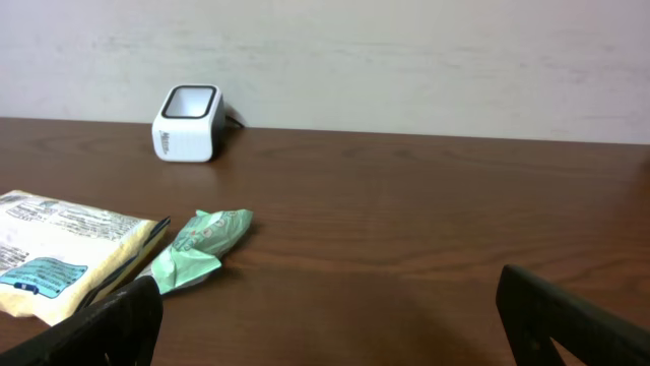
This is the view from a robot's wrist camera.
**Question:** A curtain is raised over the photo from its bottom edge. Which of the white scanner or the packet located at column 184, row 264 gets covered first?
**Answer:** the packet

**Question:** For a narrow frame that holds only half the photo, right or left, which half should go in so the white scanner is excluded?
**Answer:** right

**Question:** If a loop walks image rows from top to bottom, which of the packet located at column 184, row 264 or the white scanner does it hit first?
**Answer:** the white scanner

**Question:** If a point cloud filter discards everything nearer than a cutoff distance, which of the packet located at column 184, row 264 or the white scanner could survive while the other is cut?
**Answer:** the white scanner

